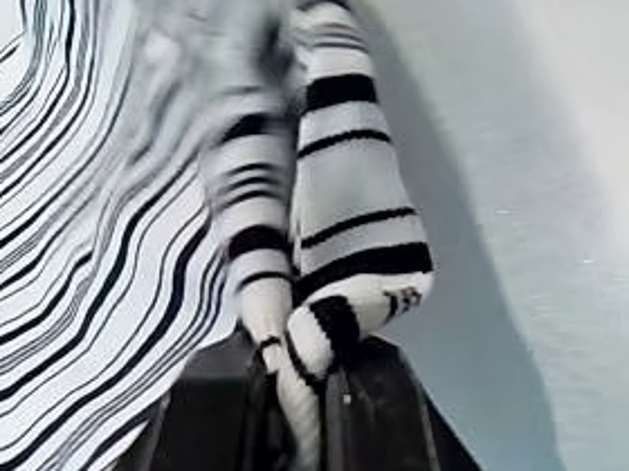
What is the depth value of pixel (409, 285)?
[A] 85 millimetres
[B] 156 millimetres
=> A
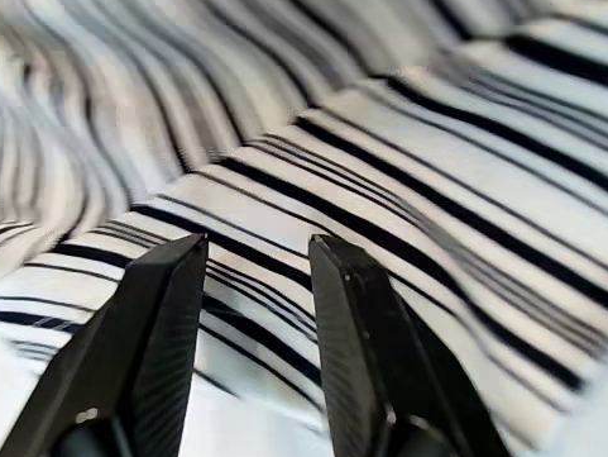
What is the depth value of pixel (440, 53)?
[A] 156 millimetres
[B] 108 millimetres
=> B
